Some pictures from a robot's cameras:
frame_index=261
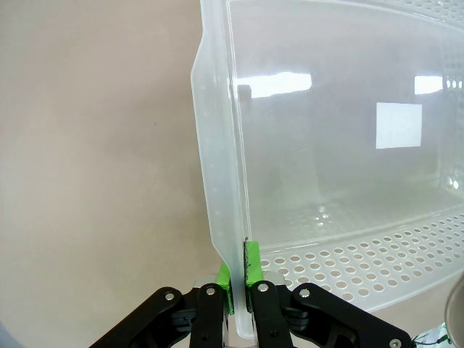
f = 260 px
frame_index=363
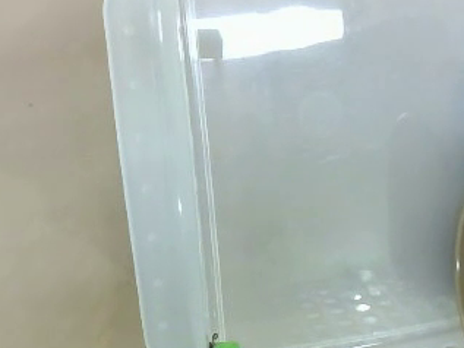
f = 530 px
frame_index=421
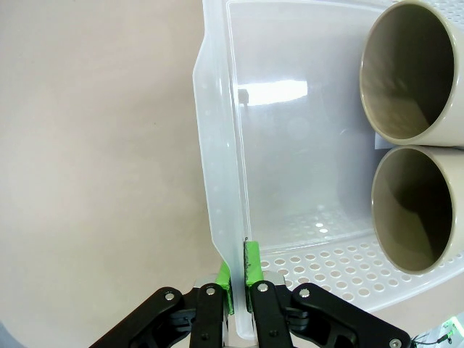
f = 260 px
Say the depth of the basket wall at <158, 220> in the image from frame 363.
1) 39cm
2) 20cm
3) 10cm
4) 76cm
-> 3
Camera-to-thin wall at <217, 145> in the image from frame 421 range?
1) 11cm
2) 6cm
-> 1
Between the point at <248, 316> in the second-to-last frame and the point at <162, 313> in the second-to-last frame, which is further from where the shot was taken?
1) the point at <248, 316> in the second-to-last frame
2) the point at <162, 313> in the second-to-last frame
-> 1
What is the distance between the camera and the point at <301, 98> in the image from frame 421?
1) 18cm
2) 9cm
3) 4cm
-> 1
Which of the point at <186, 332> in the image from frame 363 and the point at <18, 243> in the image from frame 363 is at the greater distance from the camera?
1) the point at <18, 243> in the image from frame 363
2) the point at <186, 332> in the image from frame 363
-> 1
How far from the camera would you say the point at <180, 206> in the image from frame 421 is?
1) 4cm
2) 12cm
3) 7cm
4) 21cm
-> 4
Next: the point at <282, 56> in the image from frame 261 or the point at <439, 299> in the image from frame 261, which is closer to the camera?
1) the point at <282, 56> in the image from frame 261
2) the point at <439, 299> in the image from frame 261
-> 1
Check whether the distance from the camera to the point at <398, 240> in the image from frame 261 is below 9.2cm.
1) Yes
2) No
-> 2
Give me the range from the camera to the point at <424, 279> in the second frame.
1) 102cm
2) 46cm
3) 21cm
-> 3
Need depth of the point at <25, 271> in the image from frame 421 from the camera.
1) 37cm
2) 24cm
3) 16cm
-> 2
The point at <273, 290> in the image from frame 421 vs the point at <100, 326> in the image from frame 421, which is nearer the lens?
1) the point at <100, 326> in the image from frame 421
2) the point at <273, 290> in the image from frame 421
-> 2
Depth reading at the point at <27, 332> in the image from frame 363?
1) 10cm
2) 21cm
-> 2
